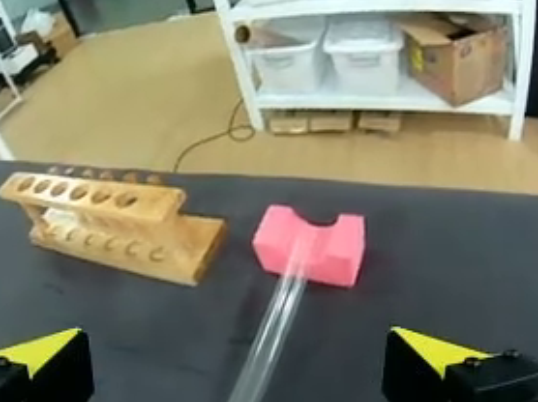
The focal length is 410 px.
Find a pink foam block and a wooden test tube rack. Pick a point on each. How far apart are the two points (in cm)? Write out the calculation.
Pink foam block: pixel (335, 258), depth ~ 29.3 cm
Wooden test tube rack: pixel (132, 209), depth ~ 31.1 cm
Gap across the image ~ 15.8 cm
Depth gap = 31.1 - 29.3 = 1.8 cm
Distance = sqrt(gap across the image**2 + depth gap**2) = sqrt(15.8**2 + 1.8**2) = 15.9 cm
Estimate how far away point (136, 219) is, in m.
0.305
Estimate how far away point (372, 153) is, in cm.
156.8
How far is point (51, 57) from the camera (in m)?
3.525
